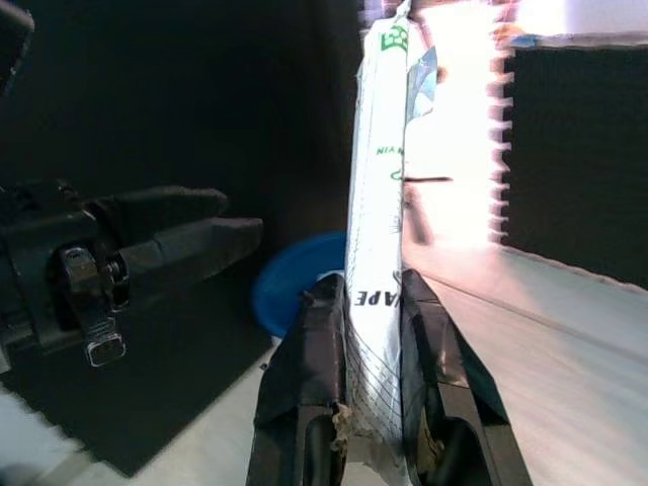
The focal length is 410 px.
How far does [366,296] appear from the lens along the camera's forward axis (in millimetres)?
91

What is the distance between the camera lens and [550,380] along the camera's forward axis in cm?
81.5

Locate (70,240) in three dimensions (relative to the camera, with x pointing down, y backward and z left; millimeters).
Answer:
(1, -129, 81)

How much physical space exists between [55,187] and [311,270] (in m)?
0.801

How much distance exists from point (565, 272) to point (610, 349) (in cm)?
22.5

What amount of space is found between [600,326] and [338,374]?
1018 mm

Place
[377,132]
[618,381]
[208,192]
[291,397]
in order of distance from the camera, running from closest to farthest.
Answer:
[291,397] → [377,132] → [208,192] → [618,381]

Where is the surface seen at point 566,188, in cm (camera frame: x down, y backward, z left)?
(-10.6, -88.1, -51.6)

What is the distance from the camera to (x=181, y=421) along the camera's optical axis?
0.864 m

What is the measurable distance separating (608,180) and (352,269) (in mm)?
929

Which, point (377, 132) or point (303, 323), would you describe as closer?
point (303, 323)

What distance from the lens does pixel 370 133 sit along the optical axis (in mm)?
109

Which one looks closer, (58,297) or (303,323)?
(303,323)

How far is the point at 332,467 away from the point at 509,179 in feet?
3.311

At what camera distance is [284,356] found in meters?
0.074

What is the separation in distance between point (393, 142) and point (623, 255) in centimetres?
98.8

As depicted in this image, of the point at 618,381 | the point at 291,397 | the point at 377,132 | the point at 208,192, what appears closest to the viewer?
the point at 291,397

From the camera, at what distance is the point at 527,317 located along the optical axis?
3.020ft

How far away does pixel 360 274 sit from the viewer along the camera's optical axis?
9.4 cm

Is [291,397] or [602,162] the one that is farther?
[602,162]

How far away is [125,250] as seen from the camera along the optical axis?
0.456 feet

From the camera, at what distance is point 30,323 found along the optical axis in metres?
0.125

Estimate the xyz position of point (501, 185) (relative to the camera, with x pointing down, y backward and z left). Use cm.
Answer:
(-12.5, -98.5, -42.1)
